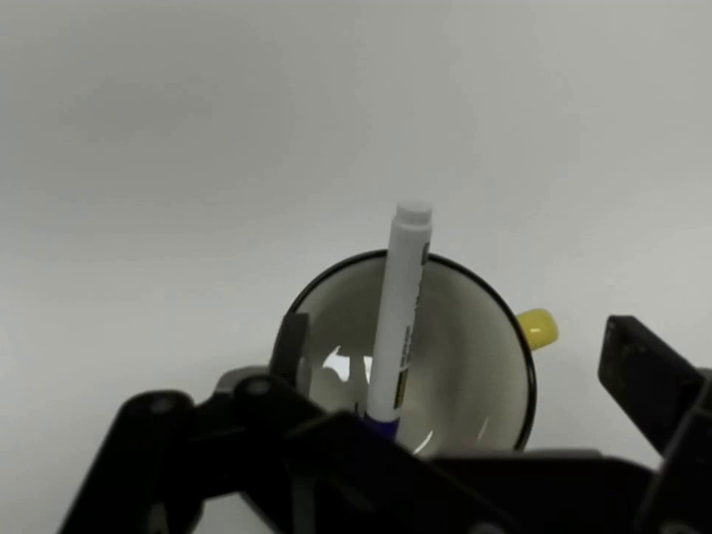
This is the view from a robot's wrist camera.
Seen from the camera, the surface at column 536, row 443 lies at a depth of 28 cm.
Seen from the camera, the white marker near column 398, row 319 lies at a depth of 15 cm.
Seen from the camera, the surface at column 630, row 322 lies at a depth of 15 cm.
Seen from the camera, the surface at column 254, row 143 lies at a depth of 31 cm.
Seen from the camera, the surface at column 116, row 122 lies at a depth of 30 cm.
